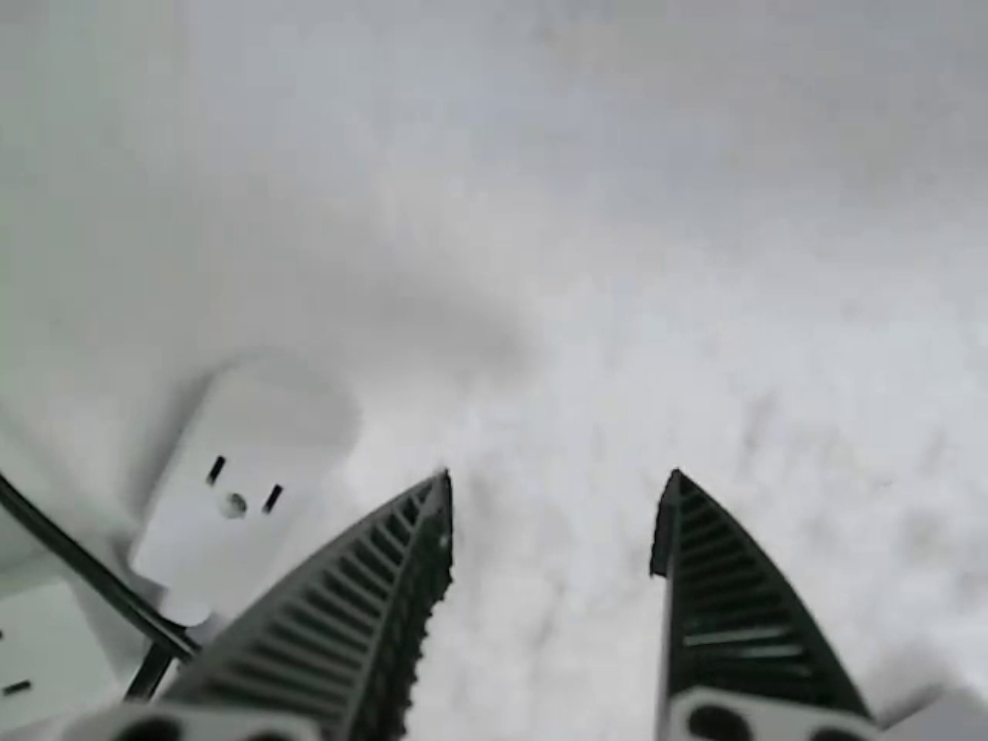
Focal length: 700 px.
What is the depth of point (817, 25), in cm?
12.5
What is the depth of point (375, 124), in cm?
13.1
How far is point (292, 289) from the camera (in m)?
0.14
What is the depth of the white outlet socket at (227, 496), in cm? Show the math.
Physical size ~ 5.0 cm
Edges: (168, 588), (309, 371)
Apparent size = sqrt((309 - 168)**2 + (588 - 371)**2) = 259 px
Distance from the camera = focal length * physical size / apparent size = 700 * 5.0 / 259 = 13.5 cm
